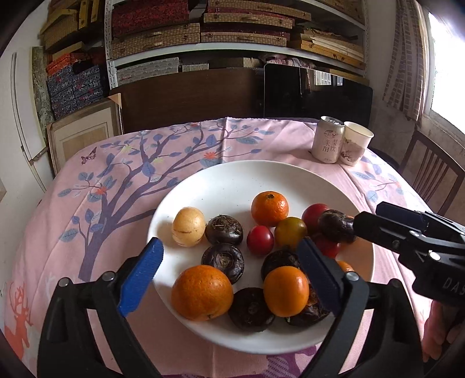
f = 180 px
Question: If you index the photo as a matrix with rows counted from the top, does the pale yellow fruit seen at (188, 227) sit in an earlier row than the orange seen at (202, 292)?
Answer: yes

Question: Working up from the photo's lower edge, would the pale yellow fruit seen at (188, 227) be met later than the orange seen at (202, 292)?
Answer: yes

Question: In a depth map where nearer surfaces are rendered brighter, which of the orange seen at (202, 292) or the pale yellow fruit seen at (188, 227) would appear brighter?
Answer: the orange

